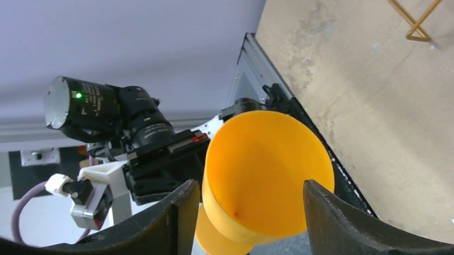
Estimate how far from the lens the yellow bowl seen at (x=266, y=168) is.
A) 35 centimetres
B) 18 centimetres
B) 18 centimetres

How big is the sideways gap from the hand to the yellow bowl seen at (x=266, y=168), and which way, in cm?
1 centimetre to the right.

